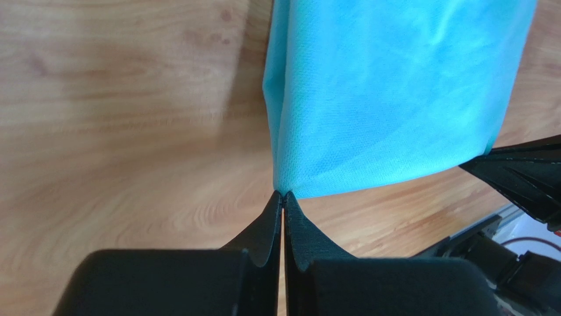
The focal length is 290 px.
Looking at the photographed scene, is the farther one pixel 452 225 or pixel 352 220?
pixel 452 225

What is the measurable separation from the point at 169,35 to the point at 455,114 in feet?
0.707

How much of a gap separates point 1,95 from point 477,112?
0.301 m

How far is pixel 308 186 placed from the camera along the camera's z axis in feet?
0.515

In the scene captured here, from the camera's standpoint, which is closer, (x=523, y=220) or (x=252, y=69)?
(x=252, y=69)

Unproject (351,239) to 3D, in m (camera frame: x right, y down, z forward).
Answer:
(0.068, 0.080, 0.286)

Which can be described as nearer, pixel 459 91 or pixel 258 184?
pixel 258 184

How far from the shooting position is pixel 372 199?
10.80 inches

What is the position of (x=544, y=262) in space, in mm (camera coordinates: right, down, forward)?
(371, 145, 402)

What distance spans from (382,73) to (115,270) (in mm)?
187

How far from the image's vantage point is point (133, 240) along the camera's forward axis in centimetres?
15.7

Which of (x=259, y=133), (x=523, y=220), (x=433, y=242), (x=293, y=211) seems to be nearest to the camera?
(x=293, y=211)

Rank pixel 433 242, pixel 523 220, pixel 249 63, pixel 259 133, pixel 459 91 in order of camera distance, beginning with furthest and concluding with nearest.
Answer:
pixel 523 220
pixel 433 242
pixel 459 91
pixel 259 133
pixel 249 63

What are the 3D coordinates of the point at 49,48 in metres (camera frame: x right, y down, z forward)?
(-0.088, -0.042, 0.105)

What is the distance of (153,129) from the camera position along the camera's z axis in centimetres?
13.8

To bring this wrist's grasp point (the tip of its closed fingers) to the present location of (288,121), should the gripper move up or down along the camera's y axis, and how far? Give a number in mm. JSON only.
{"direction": "up", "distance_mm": 39}

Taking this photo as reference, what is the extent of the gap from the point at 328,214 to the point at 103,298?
8.92 inches

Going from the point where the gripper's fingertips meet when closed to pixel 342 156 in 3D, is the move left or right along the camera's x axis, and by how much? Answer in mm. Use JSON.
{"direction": "right", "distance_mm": 36}

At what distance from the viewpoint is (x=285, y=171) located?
0.147 metres

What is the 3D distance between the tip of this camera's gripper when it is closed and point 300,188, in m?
0.011

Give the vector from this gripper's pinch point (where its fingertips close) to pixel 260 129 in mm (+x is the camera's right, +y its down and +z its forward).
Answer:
(-14, -38, 22)

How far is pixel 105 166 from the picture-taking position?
0.437 ft

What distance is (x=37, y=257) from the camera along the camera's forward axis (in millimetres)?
134

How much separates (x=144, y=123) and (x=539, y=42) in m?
0.423

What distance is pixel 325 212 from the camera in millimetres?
242

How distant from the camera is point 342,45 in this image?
0.525 ft

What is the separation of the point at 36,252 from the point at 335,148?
0.160 meters
